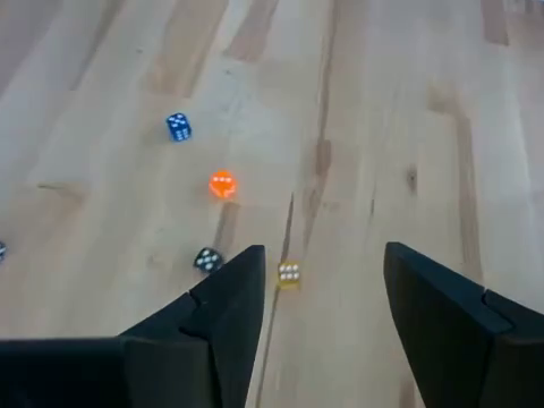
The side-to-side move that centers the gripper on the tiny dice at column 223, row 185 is 2.3 inches to the left.
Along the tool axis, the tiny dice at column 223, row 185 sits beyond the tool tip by 5.2 inches.
